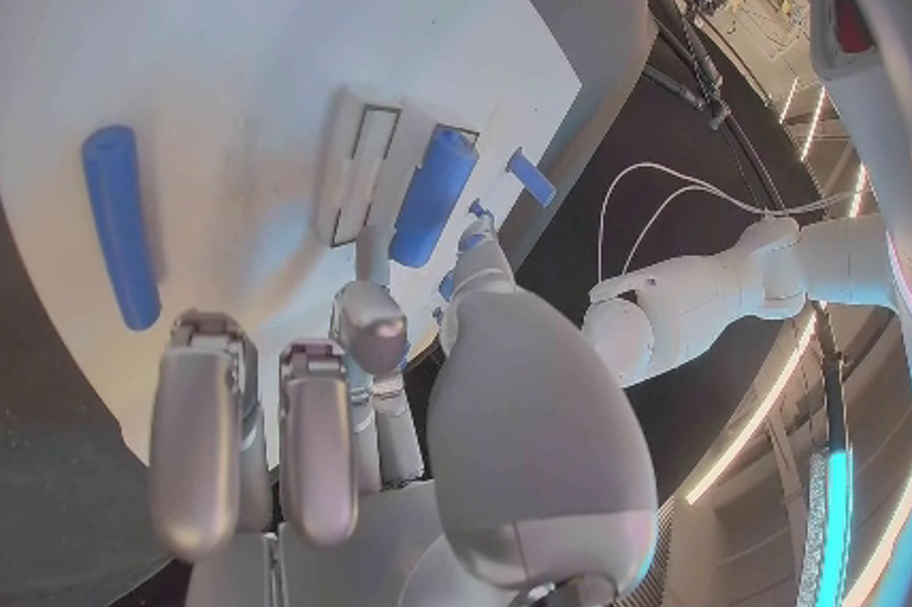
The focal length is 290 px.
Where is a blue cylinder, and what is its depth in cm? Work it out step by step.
Pixel: (433, 194)
Edges: (410, 187), (452, 206)
Size in the image = √((452 - 410)² + (206 - 187)²) = 46 px
Real size ≈ 2.2 cm
Distance = focal length × real size / size in the image = 290 × 2.2 / 46 = 13.9 cm
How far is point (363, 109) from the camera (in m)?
0.09
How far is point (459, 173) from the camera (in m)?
0.13
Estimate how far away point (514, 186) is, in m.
0.29
